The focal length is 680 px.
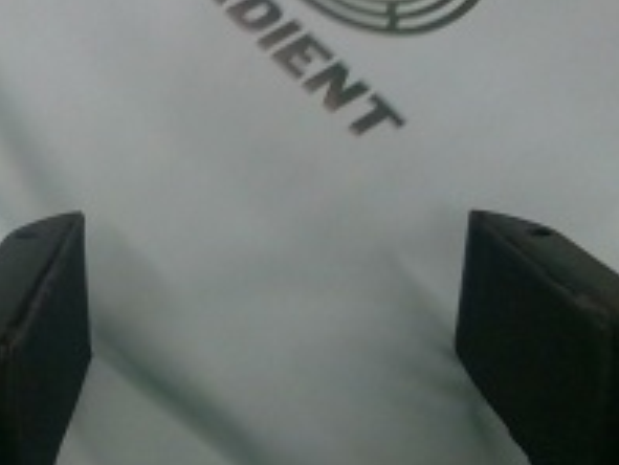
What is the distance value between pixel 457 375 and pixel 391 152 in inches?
1.41

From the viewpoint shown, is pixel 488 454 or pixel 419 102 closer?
pixel 488 454

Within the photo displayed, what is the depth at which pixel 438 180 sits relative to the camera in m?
0.111

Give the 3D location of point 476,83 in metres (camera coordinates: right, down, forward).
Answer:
(0.028, -0.026, 0.123)

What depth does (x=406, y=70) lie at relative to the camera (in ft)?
0.440

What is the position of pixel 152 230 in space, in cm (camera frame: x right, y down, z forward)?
(-2.4, 0.0, 10.0)

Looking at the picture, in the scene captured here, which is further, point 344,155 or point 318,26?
point 318,26

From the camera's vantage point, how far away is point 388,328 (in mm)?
101

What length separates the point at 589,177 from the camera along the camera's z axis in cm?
11.5

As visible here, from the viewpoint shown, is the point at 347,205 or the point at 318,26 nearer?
the point at 347,205

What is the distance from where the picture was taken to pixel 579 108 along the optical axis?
0.384ft

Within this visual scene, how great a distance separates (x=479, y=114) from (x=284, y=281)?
43mm

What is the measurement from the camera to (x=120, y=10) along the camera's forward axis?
0.129m

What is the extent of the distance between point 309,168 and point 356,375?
33 mm

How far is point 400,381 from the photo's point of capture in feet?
0.323

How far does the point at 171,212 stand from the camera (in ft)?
0.334

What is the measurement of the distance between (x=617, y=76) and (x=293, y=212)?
0.230 ft

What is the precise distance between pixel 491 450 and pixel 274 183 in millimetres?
49

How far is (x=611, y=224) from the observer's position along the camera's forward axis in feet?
0.366

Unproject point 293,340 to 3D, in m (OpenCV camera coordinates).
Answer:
(-0.003, 0.015, 0.098)
